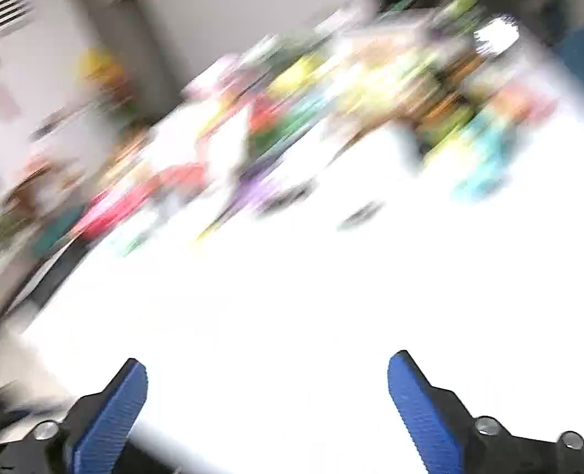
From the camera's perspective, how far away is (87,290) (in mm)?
348

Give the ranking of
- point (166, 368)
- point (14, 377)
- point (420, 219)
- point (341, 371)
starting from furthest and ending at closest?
point (14, 377)
point (420, 219)
point (166, 368)
point (341, 371)

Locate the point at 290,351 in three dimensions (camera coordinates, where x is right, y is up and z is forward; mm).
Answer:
(-1, -75, 215)

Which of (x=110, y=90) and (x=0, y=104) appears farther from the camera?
(x=110, y=90)

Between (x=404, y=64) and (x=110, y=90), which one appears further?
(x=110, y=90)

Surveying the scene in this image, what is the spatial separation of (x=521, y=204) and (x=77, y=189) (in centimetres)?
289.5

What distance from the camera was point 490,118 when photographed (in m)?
0.335

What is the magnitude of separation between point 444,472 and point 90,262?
0.454 m

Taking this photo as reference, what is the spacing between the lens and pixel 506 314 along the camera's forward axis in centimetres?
18.4

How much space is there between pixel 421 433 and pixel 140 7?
433.3 centimetres

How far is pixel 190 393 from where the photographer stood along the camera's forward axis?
208 millimetres

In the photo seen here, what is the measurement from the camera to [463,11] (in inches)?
20.32

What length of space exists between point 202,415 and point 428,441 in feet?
0.539

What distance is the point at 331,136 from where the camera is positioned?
0.324 meters

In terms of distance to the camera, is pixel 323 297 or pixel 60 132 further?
pixel 60 132

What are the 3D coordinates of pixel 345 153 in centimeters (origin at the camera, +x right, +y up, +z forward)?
(5.4, 8.4, 33.1)

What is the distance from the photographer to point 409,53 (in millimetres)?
499

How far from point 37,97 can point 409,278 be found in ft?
9.766

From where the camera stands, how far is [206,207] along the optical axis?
0.393 metres

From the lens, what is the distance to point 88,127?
2440 millimetres

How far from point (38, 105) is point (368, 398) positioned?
298.7 centimetres

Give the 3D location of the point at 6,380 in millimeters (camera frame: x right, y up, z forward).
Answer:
(-1713, -824, 1353)

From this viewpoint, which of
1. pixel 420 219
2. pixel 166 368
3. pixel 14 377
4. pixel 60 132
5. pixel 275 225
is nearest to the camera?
pixel 166 368
